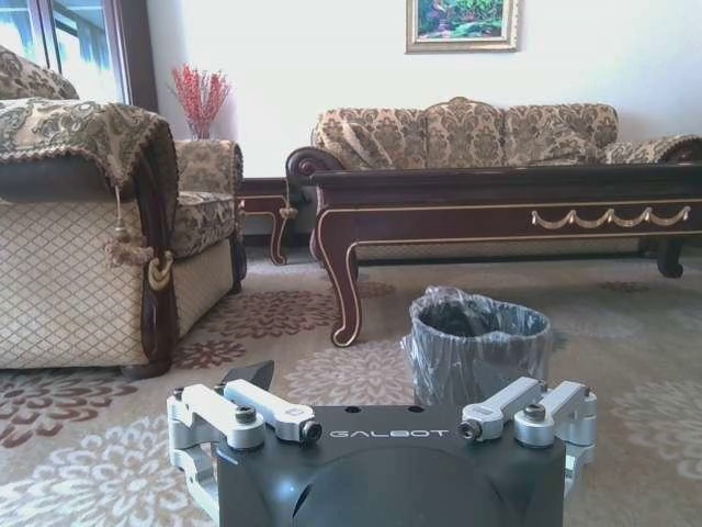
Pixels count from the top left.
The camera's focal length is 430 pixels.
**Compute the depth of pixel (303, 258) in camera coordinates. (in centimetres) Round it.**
Maybe 269 cm.

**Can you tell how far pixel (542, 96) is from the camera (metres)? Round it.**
Looks like 3.09 m.

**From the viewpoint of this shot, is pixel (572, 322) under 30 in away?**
no

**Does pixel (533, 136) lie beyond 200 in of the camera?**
no

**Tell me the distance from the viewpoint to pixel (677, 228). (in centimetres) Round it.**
The depth is 121 cm.

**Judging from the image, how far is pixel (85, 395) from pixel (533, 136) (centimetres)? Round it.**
Best guess: 279 cm.

